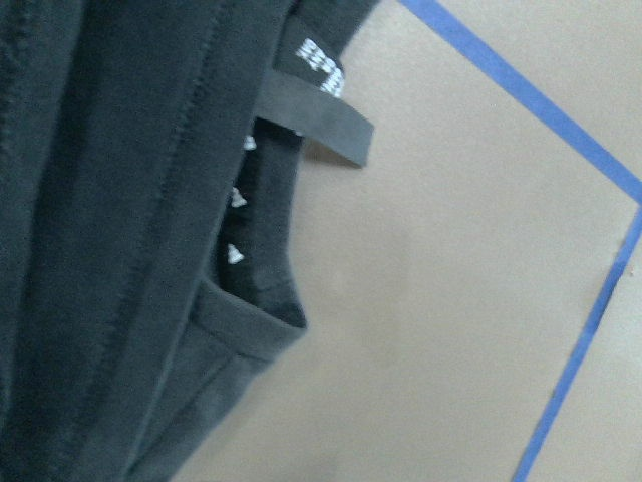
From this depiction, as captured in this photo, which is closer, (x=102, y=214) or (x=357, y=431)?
(x=102, y=214)

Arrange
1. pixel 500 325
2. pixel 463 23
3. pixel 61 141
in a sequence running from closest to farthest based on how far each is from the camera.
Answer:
pixel 61 141, pixel 463 23, pixel 500 325

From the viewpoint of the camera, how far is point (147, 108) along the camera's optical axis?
0.441 feet

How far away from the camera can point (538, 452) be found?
238mm

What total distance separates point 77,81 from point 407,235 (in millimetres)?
127

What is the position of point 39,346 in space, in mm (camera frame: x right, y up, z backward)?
(-83, -32, -136)

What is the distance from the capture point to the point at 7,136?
123 millimetres

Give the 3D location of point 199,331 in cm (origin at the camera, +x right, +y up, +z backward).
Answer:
(-4.0, -3.0, -14.9)

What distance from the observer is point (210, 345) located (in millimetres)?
151

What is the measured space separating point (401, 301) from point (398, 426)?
0.183 ft

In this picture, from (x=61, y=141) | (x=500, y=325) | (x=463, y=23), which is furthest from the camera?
(x=500, y=325)

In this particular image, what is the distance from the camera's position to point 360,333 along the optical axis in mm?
187

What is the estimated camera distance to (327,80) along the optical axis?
0.15 m

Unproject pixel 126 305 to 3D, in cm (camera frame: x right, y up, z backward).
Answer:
(-6.0, -2.0, -14.2)

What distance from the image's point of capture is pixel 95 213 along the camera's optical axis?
13.6cm

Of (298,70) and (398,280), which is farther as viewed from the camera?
(398,280)

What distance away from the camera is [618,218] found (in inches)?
9.32

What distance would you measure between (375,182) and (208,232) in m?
0.07

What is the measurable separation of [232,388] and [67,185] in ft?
0.27

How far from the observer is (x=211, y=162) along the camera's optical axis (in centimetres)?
14.3

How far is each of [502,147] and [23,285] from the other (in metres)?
0.19

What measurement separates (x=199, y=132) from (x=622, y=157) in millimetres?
209

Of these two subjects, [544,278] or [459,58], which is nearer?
[459,58]
